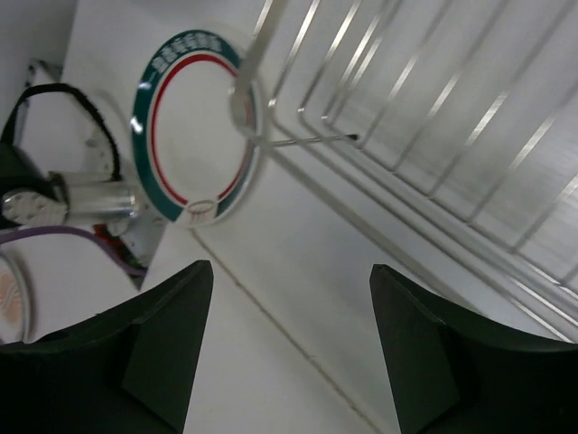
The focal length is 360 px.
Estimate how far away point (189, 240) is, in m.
0.401
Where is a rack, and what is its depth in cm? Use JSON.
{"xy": [438, 108], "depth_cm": 24.9}
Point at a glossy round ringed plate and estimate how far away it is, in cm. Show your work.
Position in the image: (195, 162)
Edge pixels: (175, 36), (208, 222)
Size in pixels = √((208 − 175)² + (222 − 36)²) = 189 px
Physical size ≈ 19.6 cm
Distance from the camera = focal length × physical size ÷ size in pixels = 360 × 19.6 ÷ 189 = 37.3 cm
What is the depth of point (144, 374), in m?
0.083
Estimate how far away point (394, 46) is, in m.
0.263
